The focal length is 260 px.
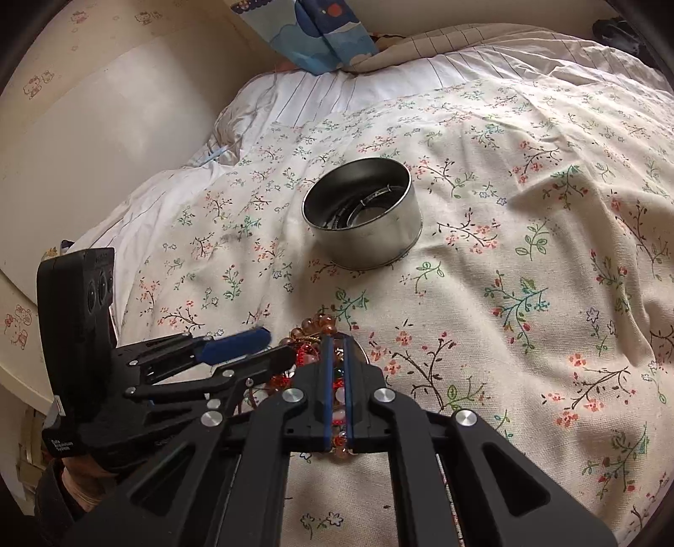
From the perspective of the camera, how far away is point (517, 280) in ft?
0.472

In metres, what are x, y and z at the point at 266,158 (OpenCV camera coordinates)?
(-0.159, -0.275, 0.513)

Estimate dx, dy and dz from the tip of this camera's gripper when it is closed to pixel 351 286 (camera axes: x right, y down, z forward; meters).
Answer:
(0.009, -0.033, 0.083)

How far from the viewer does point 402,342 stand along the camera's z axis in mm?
161

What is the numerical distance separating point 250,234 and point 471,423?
320 mm

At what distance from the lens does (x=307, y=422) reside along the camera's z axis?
0.071 meters

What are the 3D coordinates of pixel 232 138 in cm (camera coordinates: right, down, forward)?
(-30.4, -41.5, 61.6)

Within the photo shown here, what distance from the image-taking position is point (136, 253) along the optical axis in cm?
33.6

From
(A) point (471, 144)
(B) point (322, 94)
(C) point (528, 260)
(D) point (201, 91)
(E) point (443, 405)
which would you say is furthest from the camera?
(D) point (201, 91)

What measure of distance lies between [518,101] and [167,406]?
484mm

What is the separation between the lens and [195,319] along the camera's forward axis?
26.9 cm

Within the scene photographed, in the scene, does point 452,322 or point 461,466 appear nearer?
point 461,466

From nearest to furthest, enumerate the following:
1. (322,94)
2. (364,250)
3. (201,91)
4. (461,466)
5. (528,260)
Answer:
1. (461,466)
2. (528,260)
3. (364,250)
4. (322,94)
5. (201,91)

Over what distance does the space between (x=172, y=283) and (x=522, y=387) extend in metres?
0.400

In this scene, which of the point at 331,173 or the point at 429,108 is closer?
the point at 331,173

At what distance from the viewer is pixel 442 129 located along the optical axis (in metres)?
0.267

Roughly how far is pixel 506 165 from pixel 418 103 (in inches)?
11.00

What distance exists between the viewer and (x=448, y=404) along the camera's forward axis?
4.78 inches

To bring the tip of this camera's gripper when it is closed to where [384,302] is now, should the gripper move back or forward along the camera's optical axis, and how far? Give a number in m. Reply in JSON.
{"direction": "forward", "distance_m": 0.058}

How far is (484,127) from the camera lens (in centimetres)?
22.3

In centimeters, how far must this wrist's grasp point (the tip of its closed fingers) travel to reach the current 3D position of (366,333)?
5.3

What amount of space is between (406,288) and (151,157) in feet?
2.882

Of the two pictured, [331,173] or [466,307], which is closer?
[466,307]

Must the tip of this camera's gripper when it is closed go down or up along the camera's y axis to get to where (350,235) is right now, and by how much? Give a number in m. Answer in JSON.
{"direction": "up", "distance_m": 0.071}

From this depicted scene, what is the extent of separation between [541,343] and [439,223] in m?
0.130

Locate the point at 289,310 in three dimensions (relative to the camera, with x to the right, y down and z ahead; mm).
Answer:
(-43, 24, 224)

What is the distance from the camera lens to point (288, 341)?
0.192m
